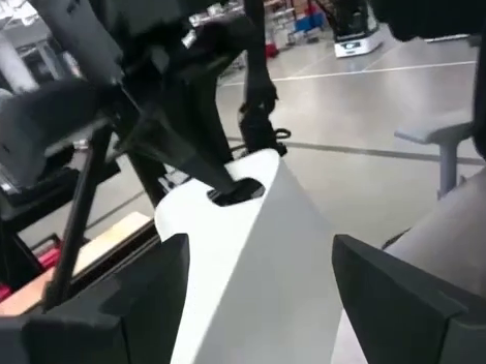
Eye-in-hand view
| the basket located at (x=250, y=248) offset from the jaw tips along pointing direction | 35mm |
